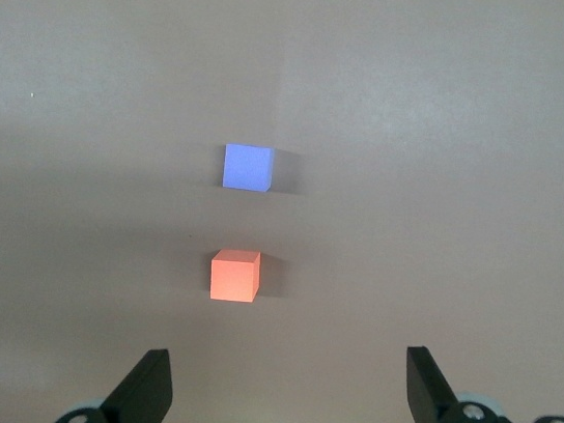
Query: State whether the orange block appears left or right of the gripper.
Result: left
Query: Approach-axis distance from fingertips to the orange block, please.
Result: 406 millimetres
